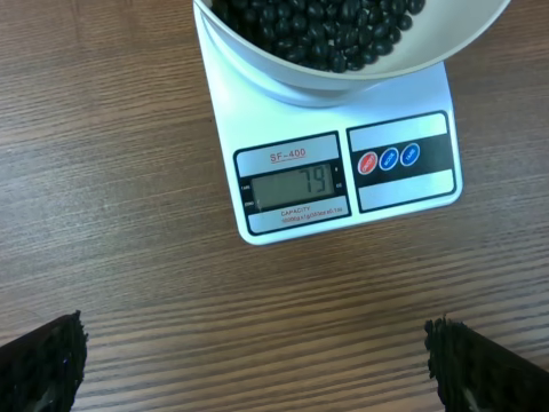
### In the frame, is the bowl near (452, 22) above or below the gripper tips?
above

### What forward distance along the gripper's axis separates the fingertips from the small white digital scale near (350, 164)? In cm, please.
15.5 cm

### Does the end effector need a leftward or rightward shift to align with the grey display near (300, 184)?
right

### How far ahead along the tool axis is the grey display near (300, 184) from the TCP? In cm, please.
14.8 cm

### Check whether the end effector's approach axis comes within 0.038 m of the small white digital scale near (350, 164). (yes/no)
no

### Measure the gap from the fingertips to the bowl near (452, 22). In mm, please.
184 mm

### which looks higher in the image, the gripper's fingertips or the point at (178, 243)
the point at (178, 243)

